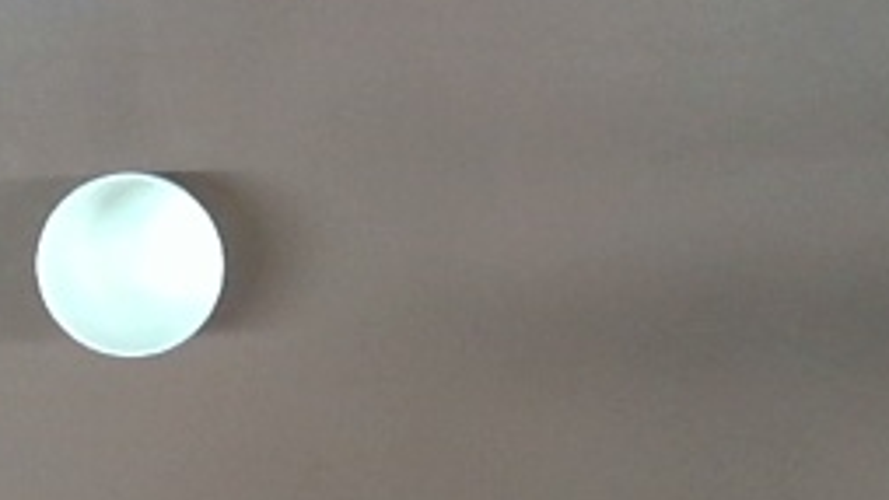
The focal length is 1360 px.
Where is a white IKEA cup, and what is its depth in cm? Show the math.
Position in the image: (131, 260)
Opposite edges: (36, 263), (222, 263)
Size in pixels = 222 - 36 = 186 px
Real size ≈ 7.7 cm
Depth = focal length · real size / size in pixels = 1360 · 7.7 / 186 = 56.3 cm
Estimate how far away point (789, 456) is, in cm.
67.4
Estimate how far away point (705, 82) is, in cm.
64.8
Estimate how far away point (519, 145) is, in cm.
64.7
